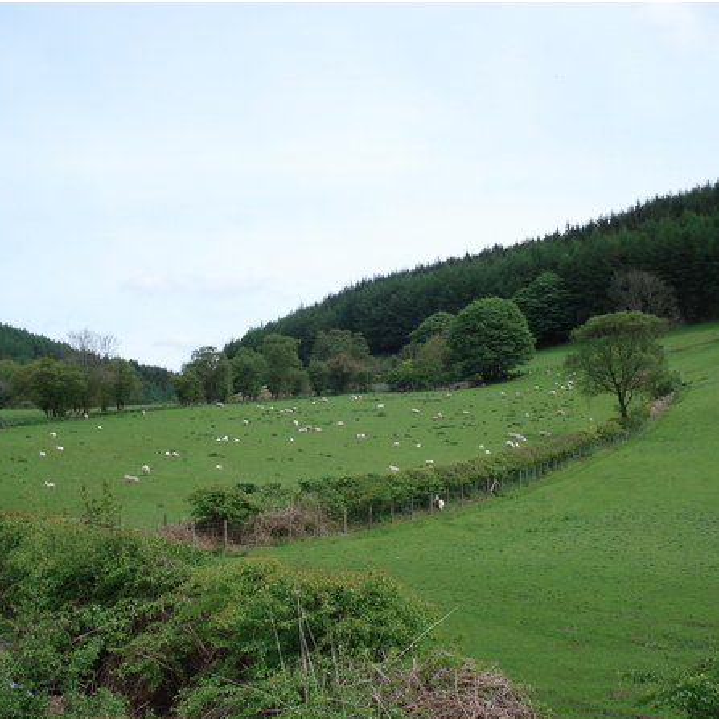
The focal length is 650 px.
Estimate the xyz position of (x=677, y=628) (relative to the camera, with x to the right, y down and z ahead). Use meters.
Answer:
(8.02, 6.77, 16.27)

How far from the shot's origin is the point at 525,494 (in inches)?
1441

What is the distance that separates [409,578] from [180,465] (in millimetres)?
23490

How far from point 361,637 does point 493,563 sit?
52.1ft

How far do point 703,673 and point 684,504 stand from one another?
25277 mm

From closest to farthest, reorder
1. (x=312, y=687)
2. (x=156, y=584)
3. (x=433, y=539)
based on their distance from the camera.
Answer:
(x=312, y=687), (x=156, y=584), (x=433, y=539)

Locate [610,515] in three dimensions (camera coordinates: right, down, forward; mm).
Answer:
(11776, 7339, 30401)

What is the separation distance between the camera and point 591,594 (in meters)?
19.7

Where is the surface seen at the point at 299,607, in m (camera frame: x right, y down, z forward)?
(-0.88, 3.67, 9.63)

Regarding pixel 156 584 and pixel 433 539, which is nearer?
pixel 156 584

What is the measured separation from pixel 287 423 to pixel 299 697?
5121cm

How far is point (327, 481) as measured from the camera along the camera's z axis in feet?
105

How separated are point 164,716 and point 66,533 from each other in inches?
279

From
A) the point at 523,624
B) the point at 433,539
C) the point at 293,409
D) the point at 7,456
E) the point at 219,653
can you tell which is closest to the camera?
the point at 219,653

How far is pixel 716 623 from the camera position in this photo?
16558mm

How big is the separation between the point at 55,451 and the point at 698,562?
39588mm

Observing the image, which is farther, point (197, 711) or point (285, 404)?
point (285, 404)

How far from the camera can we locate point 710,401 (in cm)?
5176

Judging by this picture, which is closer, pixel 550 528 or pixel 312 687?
pixel 312 687

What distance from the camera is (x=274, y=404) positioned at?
75.5 m

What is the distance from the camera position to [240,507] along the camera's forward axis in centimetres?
2877

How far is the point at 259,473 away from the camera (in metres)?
40.0

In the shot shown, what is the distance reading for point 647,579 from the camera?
20.9m
